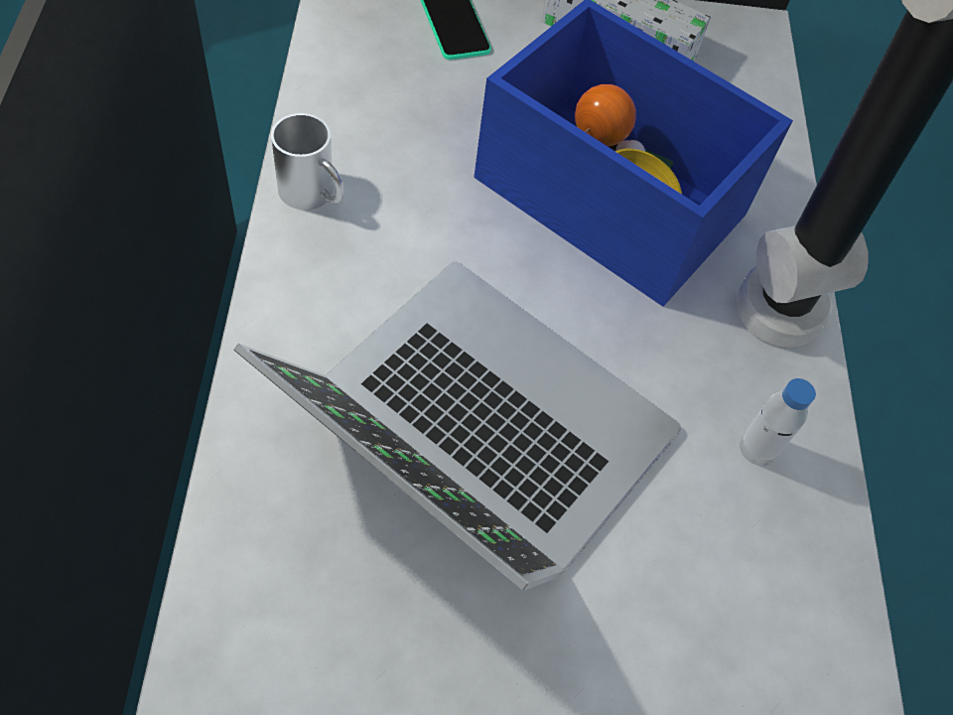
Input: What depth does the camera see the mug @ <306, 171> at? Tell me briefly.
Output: 1.2 meters or so.
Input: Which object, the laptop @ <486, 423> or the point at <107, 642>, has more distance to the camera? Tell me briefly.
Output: Looks like the point at <107, 642>.
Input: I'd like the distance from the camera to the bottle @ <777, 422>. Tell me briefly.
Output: About 1.0 meters.
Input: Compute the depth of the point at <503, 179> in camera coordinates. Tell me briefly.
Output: About 1.2 meters.
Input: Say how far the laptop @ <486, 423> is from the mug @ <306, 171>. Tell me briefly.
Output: 0.4 meters
